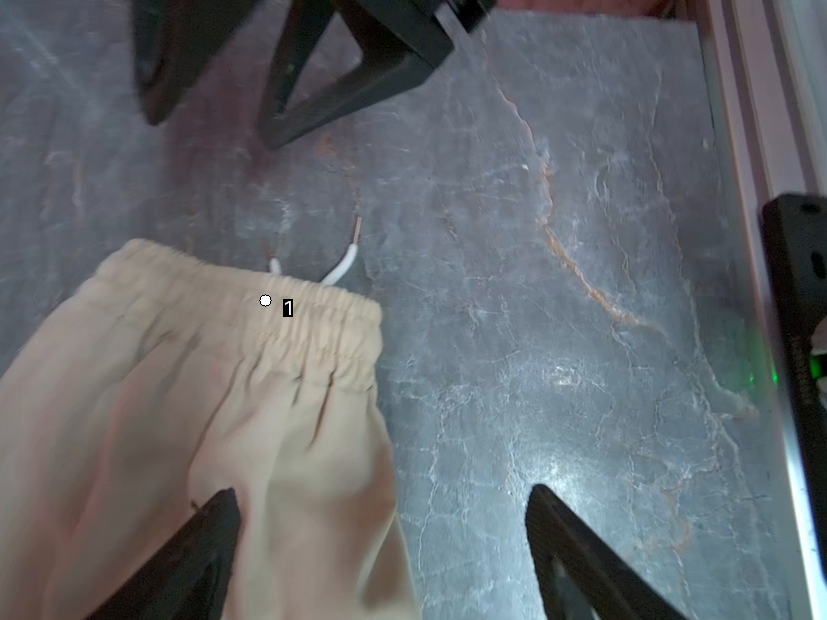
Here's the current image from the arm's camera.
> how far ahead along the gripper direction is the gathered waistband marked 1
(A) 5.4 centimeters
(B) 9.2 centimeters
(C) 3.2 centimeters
B
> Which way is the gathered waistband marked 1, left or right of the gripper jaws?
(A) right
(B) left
B
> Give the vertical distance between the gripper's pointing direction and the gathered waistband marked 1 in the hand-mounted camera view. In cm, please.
1.5 centimeters up
